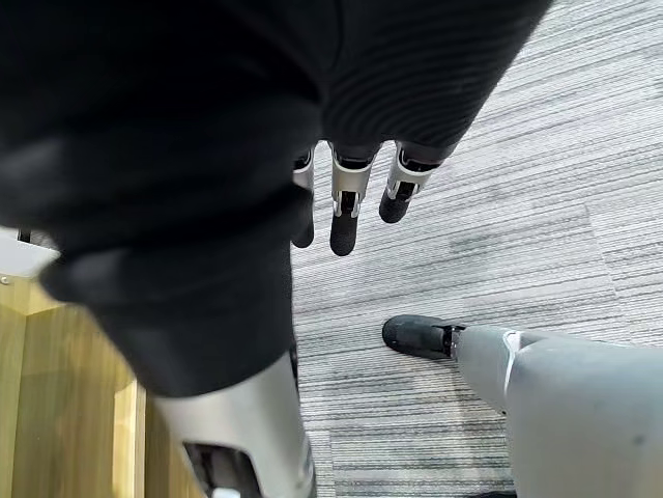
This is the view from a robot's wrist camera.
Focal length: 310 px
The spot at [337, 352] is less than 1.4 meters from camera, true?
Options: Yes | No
Yes
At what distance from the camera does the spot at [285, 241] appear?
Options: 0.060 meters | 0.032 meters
0.060 meters
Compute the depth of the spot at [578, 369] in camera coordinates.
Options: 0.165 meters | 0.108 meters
0.165 meters
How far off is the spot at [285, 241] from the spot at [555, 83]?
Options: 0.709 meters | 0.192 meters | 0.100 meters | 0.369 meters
0.709 meters
